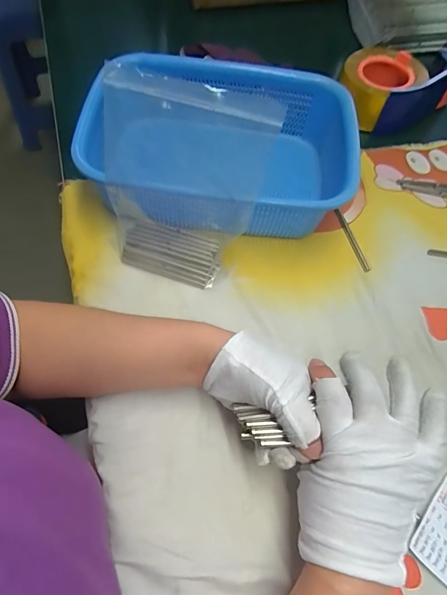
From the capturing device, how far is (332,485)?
0.226 metres

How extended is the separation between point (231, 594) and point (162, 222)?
1.129ft

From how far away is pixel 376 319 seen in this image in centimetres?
37.9

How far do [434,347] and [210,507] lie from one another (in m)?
0.267

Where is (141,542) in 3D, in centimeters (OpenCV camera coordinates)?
(-6.4, 19.3, 25.2)

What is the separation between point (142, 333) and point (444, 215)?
39.0cm

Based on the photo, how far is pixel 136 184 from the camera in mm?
352

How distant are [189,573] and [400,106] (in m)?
0.565

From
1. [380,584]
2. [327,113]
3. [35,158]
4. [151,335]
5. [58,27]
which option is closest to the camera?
[380,584]

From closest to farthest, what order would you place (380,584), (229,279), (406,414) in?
(380,584), (406,414), (229,279)

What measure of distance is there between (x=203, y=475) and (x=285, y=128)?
1.374 ft

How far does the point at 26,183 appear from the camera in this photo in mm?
1754

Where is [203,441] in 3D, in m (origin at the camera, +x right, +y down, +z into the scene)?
(-0.019, 0.129, 0.300)

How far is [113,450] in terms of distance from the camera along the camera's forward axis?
290 millimetres

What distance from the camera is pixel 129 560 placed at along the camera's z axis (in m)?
0.246

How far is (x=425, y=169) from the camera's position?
0.497 meters

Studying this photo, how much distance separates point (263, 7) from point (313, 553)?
0.763 m

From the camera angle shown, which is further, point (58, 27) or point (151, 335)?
point (58, 27)

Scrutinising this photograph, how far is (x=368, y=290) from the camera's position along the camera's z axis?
395 millimetres

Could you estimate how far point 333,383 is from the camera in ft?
0.842

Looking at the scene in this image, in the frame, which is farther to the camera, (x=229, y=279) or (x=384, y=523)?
(x=229, y=279)

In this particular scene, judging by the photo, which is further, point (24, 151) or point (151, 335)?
point (24, 151)

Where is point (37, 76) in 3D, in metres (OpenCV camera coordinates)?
(-0.770, -0.879, 1.531)
